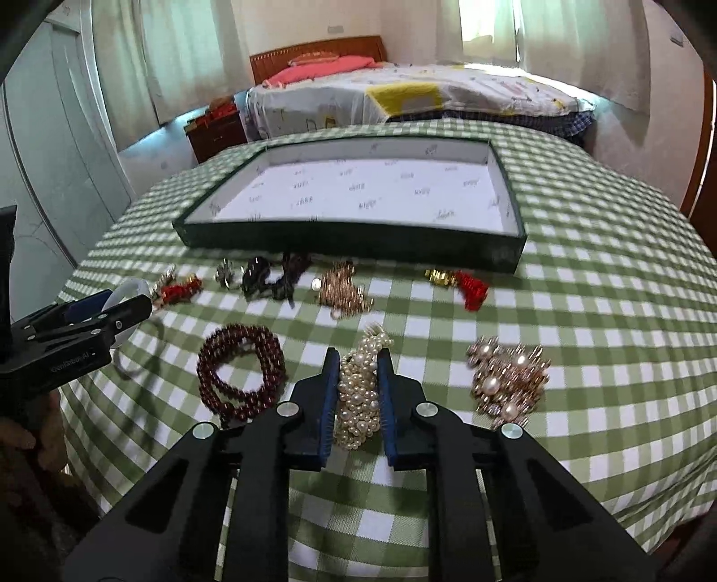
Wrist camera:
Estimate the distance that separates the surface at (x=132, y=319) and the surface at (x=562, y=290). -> approx. 308 millimeters
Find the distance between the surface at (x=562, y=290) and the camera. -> approx. 162 millimeters
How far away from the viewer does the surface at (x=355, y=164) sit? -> approx. 340 millimeters
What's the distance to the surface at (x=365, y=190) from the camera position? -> approx. 286 millimeters
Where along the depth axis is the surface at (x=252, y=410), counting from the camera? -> approx. 133 millimeters
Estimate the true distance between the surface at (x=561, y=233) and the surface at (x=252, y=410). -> approx. 283 millimeters
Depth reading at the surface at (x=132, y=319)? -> approx. 144 millimeters
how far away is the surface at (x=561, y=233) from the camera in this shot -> approx. 203 millimeters
